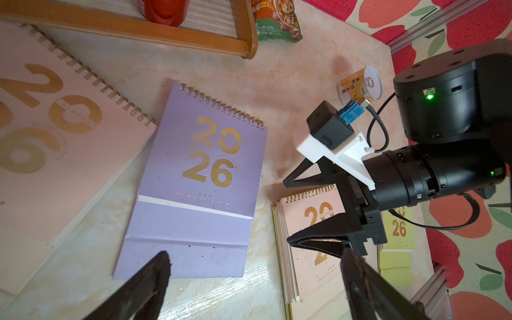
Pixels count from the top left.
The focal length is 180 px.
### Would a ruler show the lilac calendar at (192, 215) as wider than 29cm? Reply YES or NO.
NO.

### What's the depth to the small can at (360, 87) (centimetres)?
Roughly 38.6cm.

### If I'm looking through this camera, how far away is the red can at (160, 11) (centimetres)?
The red can at (160, 11) sits about 21.0cm away.

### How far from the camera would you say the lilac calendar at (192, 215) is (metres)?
About 0.225m.

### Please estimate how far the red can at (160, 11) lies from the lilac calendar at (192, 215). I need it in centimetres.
It comes to 23.1cm.

